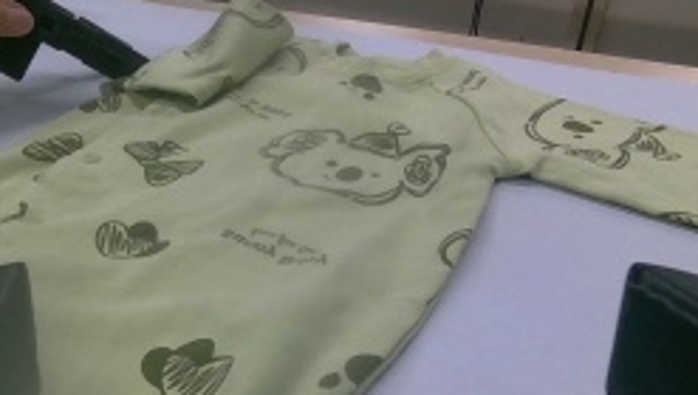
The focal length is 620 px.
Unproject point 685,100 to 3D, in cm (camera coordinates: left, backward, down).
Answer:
(-19.5, -39.5, -5.6)

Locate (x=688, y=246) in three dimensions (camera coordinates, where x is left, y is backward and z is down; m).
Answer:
(-0.133, -0.262, 0.020)

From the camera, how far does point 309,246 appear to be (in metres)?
0.247

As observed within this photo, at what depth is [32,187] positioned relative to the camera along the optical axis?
10.39 inches

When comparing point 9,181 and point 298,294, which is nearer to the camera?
point 298,294

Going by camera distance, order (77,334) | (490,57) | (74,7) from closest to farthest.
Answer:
(77,334) → (490,57) → (74,7)

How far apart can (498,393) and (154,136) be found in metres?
0.216

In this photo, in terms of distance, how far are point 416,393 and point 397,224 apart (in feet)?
0.292

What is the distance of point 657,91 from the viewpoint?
404 millimetres

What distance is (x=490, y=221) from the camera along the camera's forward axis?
10.68 inches

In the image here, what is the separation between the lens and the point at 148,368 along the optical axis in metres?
0.182

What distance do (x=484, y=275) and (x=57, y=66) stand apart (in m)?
0.345

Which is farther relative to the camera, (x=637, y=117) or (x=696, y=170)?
(x=637, y=117)

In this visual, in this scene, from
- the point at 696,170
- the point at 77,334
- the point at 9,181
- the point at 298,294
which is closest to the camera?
the point at 77,334

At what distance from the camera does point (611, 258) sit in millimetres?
253

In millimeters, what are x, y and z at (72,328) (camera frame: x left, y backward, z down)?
(93, -193, 44)

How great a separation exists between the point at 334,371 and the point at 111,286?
91 millimetres

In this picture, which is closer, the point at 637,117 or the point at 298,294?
the point at 298,294

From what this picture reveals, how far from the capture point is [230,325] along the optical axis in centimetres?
19.9

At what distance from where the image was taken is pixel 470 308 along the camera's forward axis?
0.732ft

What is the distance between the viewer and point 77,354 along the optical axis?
184 millimetres

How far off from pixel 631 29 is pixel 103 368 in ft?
4.845

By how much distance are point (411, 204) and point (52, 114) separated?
0.229 m
